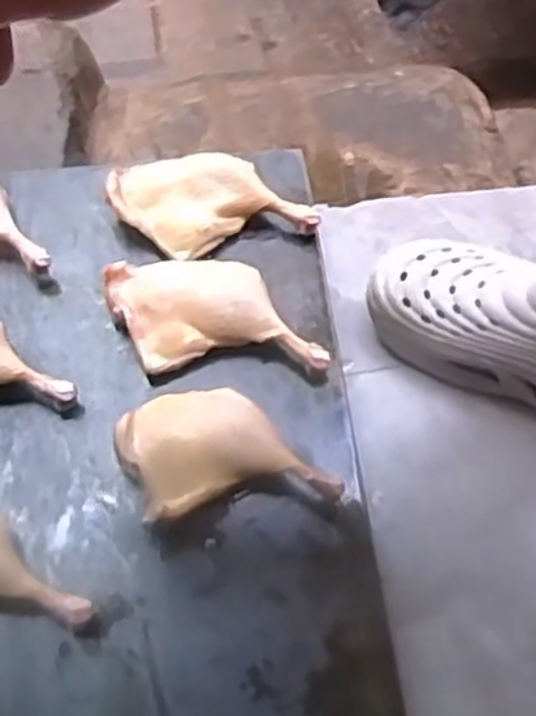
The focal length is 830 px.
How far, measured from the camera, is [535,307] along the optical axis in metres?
0.622

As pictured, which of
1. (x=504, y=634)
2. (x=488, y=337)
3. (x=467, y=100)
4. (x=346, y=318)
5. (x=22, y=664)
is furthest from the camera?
(x=467, y=100)

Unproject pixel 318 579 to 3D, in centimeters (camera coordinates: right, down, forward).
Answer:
(3.3, 14.8, 55.2)

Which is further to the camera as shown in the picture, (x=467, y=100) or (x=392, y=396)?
(x=467, y=100)

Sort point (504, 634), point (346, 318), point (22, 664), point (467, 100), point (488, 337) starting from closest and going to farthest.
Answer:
point (22, 664)
point (504, 634)
point (488, 337)
point (346, 318)
point (467, 100)

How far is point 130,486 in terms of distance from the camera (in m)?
0.575

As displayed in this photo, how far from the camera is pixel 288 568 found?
555 mm

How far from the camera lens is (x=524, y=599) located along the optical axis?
0.596 m

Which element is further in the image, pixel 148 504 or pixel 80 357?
pixel 80 357

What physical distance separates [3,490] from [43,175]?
300 mm

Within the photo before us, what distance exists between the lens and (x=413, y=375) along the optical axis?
0.700 meters

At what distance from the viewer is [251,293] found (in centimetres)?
63.5

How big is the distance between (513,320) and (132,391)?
0.292 meters

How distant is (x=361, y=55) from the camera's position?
1679mm

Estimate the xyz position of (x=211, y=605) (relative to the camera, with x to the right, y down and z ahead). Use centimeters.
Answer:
(-3.7, 16.2, 54.2)

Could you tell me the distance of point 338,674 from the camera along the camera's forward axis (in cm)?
52.0

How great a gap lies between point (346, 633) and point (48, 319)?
33.0cm

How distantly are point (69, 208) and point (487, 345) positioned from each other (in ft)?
1.199

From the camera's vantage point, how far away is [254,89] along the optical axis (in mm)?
1072

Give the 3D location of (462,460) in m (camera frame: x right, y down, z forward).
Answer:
(0.155, 0.082, 0.663)

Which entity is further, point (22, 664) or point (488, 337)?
point (488, 337)

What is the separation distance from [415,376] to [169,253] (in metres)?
0.228

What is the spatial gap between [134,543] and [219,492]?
6.6 cm
